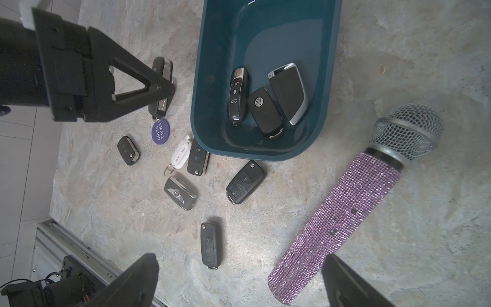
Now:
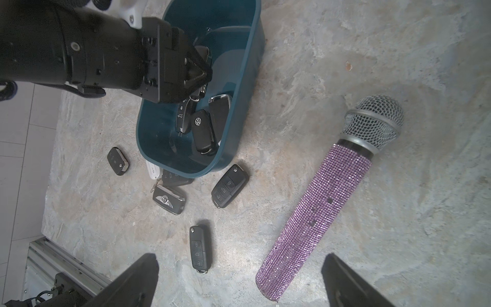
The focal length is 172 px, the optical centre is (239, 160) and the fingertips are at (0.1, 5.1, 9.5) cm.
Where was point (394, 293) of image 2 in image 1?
[410, 306]
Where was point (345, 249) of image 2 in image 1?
[362, 259]
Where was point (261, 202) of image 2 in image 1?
[276, 204]
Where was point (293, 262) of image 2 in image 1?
[309, 269]
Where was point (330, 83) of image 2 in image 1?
[359, 86]
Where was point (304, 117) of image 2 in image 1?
[327, 120]
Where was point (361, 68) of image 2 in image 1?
[395, 72]
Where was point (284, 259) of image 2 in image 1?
[300, 265]
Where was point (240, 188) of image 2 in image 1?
[256, 188]
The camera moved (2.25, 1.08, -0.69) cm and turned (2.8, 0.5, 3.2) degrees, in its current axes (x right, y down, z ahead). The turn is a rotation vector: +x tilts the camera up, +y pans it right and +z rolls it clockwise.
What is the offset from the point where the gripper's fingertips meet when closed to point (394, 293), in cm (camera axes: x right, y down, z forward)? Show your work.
Match in image 1: (410, 306)
Lens distortion: small
With the camera's turn undone = (410, 306) rotated by (-2.8, -0.5, -3.2) degrees = (423, 309)
Shift in x = 423 - 394 = 29 px
Pixels from centre = 423 - 239 = 184 px
Depth = (focal length * move right - pixels from centre * move ahead) / shift = (172 * 2.25 - 184 * (-0.69)) / 29 = (387 - (-126.96)) / 29 = 513.96 / 29 = 17.7 cm
Right of the camera ≈ 16.1 cm
Down from the camera ≈ 12.7 cm
Offset = (right, down, depth) - fingertips = (16.1, 12.7, 17.7) - (0.1, 5.1, 9.5) = (16.0, 7.6, 8.2) cm
Between the fingers? no
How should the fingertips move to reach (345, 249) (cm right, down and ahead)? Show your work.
Match in image 1: (362, 259)
Lens distortion: small
With the camera's turn undone = (362, 259) rotated by (-2.8, -0.5, -3.2) degrees = (369, 263)
Shift in x = 369 - 345 = 24 px
Pixels from centre = 369 - 239 = 130 px
Depth = (focal length * move right - pixels from centre * move ahead) / shift = (172 * 2.25 - 130 * (-0.69)) / 24 = (387 - (-89.7)) / 24 = 476.7 / 24 = 19.9 cm
Right of the camera ≈ 12.3 cm
Down from the camera ≈ 9.6 cm
Offset = (right, down, depth) - fingertips = (12.3, 9.6, 19.9) - (0.1, 5.1, 9.5) = (12.2, 4.5, 10.4) cm
Between the fingers? no
